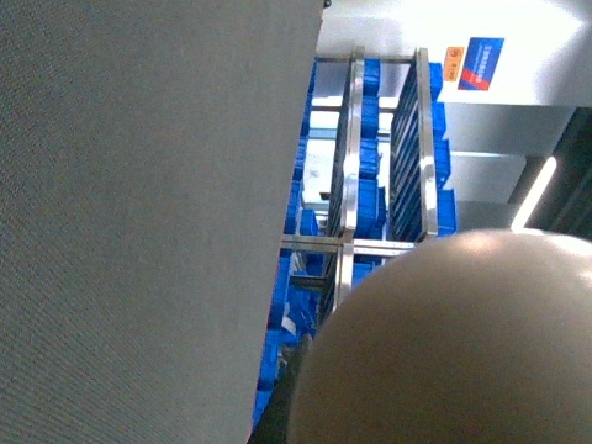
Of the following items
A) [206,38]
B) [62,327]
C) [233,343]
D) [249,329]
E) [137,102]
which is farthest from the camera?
[249,329]

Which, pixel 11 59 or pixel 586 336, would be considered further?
pixel 11 59

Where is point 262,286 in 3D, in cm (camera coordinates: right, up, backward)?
(-4.7, -9.2, -69.6)

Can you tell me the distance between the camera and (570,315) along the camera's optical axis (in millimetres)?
71

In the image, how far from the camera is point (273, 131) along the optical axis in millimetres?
711

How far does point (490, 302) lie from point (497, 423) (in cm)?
1.8

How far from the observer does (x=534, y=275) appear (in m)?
0.077

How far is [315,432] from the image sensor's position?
0.079m

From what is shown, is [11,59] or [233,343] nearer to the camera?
[11,59]

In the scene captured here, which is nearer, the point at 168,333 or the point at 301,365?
the point at 301,365

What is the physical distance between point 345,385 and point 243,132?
476 mm

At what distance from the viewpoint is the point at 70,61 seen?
8.27 inches

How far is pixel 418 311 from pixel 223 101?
0.407 metres

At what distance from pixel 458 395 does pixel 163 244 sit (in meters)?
0.280

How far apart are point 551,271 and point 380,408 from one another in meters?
0.034

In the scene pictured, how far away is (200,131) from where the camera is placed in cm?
39.0

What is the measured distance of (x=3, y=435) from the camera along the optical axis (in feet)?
0.595

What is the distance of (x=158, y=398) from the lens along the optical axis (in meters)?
0.336

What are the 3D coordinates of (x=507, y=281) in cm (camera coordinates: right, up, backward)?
(3.3, -0.9, -7.6)

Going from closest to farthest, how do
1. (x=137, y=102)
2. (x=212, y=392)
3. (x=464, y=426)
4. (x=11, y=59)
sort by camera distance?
(x=464, y=426), (x=11, y=59), (x=137, y=102), (x=212, y=392)

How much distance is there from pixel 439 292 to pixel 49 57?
7.28 inches

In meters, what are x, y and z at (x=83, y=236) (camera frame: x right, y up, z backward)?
(-0.098, -0.007, -0.229)

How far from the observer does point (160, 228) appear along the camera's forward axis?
0.322 meters
